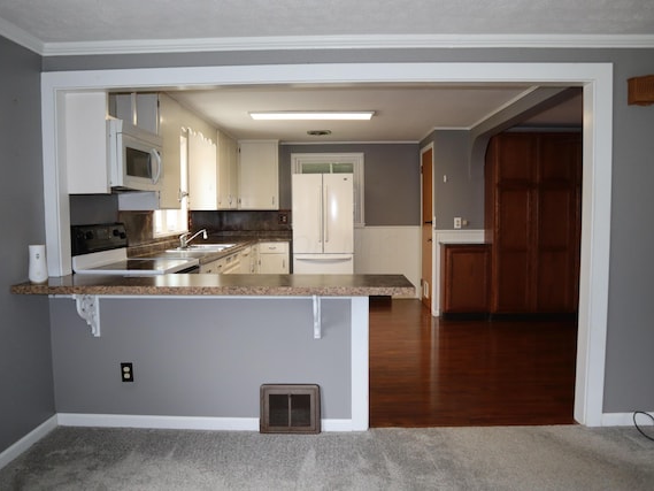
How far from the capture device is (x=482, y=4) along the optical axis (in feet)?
6.97

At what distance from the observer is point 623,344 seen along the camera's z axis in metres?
2.66

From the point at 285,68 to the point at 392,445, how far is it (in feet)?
6.88

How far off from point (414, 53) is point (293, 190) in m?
3.15

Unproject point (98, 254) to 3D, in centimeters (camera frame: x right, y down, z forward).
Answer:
(-149, 6, 304)

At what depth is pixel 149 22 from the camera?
90.8 inches

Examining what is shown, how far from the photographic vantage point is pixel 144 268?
2864 millimetres

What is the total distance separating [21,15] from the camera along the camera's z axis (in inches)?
87.4

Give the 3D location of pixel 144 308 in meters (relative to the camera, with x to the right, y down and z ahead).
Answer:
(-1.02, 0.35, 2.62)

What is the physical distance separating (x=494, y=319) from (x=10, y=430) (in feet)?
14.9

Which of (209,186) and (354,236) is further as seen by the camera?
(354,236)

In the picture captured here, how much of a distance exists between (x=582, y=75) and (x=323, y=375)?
2.17 m

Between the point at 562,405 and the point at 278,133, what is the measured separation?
4166 millimetres

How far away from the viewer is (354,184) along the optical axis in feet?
21.3

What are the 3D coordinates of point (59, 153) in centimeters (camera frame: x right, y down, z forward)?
(-149, -51, 260)

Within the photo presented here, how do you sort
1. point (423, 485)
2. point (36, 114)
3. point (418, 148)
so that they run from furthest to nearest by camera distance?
1. point (418, 148)
2. point (36, 114)
3. point (423, 485)

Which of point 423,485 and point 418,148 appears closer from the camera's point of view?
point 423,485

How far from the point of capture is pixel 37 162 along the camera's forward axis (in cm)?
253

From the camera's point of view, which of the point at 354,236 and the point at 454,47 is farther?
the point at 354,236

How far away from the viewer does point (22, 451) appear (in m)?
2.38

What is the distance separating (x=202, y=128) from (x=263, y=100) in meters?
0.90

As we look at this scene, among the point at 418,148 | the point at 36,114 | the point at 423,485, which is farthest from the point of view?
the point at 418,148

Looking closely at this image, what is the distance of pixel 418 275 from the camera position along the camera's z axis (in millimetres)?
6489
